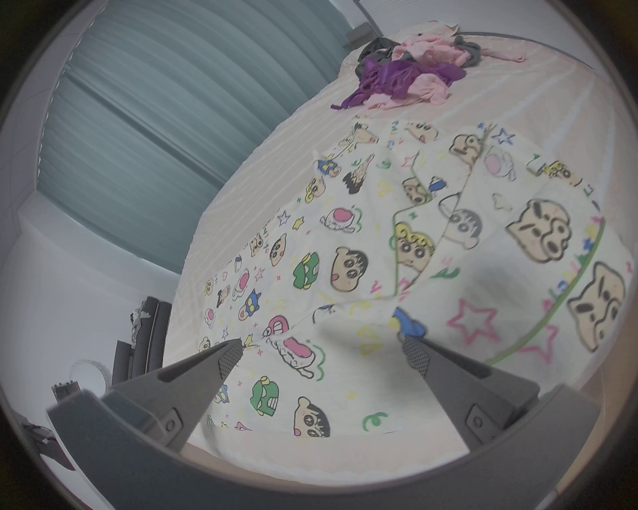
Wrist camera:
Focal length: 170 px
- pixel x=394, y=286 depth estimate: 136 mm
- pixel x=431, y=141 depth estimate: 163 mm
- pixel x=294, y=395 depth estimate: 138 mm
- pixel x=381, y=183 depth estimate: 183 mm
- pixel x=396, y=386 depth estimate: 99 mm
